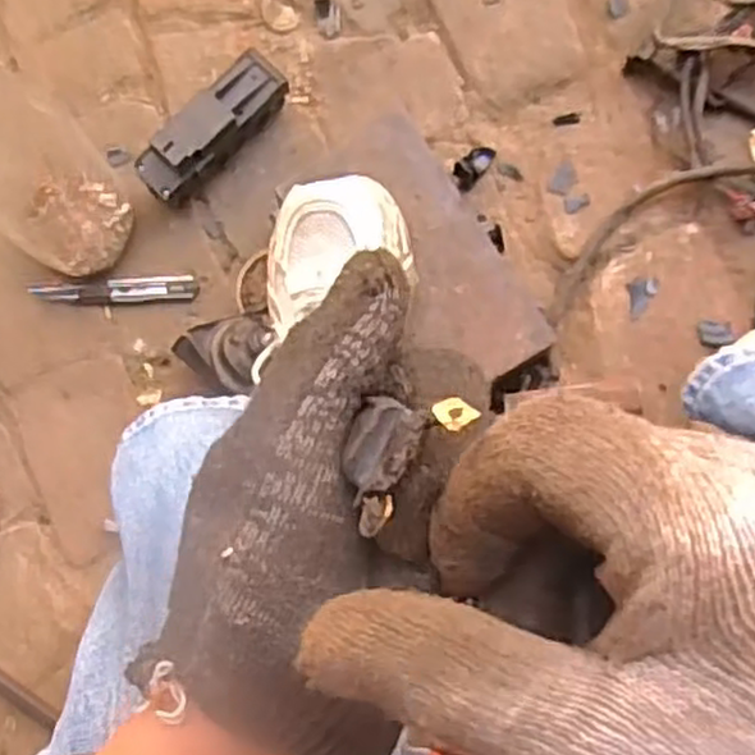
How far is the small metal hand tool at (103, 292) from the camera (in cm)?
79.2
